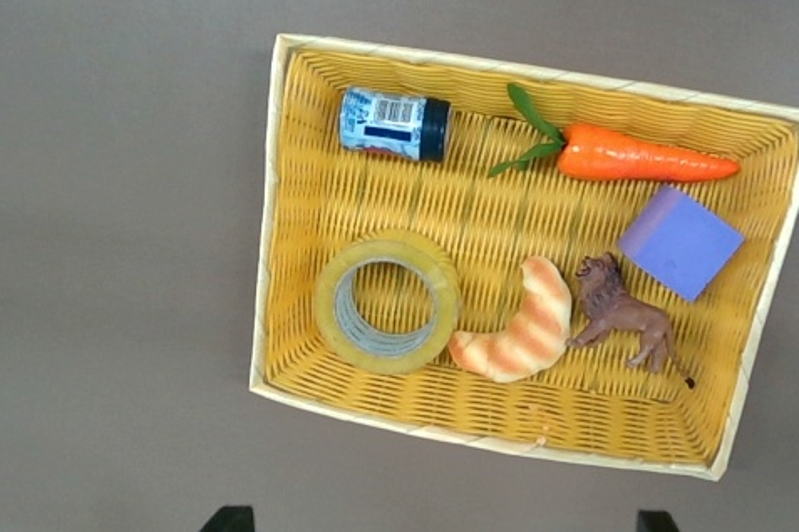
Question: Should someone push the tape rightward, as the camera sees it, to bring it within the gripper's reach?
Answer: Yes

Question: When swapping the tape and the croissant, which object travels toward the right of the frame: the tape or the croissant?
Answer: The tape

